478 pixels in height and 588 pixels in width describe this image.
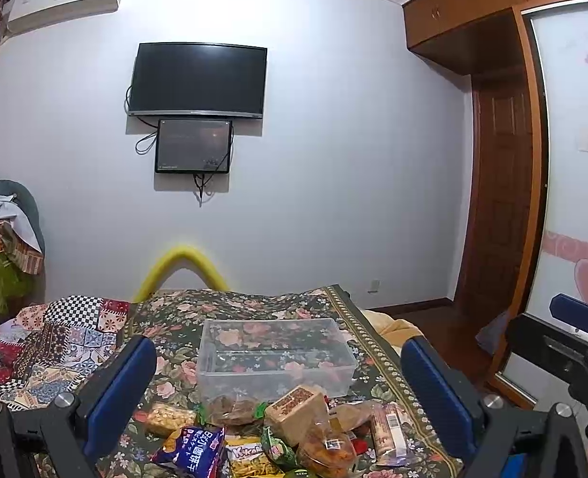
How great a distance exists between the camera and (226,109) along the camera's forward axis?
55.58 inches

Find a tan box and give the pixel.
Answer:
[296, 411]

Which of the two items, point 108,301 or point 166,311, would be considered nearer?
point 166,311

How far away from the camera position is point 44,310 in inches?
30.40

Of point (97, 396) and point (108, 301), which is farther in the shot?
point (108, 301)

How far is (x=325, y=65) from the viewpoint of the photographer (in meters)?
1.589

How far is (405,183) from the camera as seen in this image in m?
1.930

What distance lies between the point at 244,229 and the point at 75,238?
3.268ft

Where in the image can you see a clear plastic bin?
(277, 356)

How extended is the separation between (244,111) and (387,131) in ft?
3.150

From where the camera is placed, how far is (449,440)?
2.67 inches

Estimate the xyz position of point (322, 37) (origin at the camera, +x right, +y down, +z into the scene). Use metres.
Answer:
(0.199, -1.284, 1.543)

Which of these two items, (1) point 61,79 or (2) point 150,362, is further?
(1) point 61,79

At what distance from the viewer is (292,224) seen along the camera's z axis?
172.7 cm

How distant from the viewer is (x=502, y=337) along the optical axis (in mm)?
1155

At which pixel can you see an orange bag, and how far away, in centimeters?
(327,451), 26.6 centimeters

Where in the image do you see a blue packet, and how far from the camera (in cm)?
(193,456), 25.7 cm

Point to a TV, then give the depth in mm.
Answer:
(198,78), 1327 mm

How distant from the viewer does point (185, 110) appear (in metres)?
1.342

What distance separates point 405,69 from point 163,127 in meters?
1.679

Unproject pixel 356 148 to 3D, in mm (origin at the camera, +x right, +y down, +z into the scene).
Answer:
(395, -569, 1762)

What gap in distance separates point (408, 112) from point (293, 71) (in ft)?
2.843

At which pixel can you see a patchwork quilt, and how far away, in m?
[54, 346], 0.682 m
